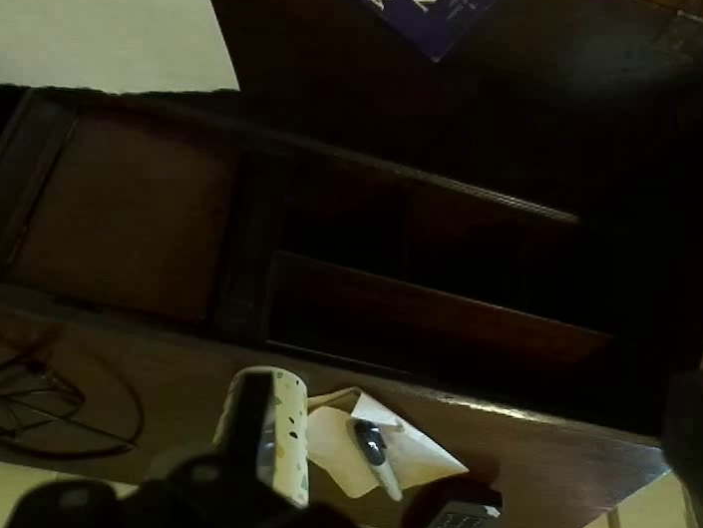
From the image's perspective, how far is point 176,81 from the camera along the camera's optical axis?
66.6 centimetres

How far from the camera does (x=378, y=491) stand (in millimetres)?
703

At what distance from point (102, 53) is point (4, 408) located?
1.053 ft

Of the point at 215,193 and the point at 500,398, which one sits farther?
the point at 215,193

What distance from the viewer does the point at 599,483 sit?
0.661 meters

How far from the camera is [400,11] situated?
22.61 inches

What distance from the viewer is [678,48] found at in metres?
0.619

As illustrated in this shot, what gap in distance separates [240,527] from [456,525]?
652 mm

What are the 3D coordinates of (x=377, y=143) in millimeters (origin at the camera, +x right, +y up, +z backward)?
(24, 115, -709)

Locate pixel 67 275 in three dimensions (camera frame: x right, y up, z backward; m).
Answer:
(-0.217, -0.009, -0.554)

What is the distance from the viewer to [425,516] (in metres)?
0.719

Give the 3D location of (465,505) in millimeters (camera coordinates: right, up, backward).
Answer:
(104, -223, -665)

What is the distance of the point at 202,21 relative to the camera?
0.622 m

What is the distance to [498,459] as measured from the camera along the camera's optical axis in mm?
641

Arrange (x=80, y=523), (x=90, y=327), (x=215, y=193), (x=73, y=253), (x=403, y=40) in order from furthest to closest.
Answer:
1. (x=215, y=193)
2. (x=403, y=40)
3. (x=73, y=253)
4. (x=90, y=327)
5. (x=80, y=523)

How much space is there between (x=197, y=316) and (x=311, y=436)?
15.0cm

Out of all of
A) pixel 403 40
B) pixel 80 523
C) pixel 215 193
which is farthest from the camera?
pixel 215 193

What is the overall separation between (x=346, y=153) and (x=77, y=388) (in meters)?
0.329

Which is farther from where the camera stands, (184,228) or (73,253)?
(184,228)

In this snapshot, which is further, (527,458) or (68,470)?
(68,470)

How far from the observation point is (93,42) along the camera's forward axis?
2.097 feet

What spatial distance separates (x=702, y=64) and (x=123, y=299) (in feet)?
1.680

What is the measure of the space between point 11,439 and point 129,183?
26.5 centimetres
